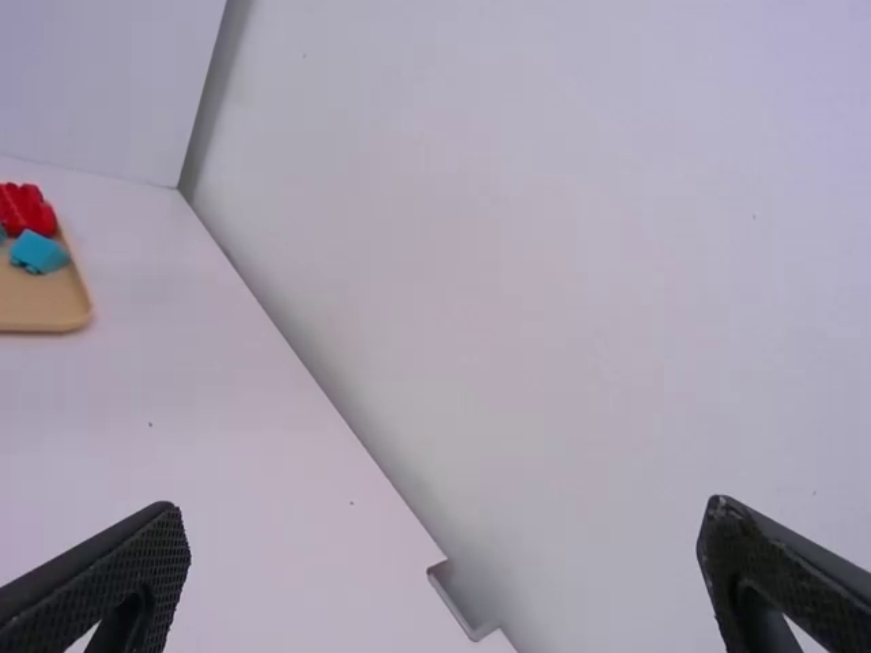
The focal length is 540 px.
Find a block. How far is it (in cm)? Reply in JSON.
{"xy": [34, 252], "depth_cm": 50.3}
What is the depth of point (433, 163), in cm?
50.3
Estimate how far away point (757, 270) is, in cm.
32.0
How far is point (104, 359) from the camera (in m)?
0.458
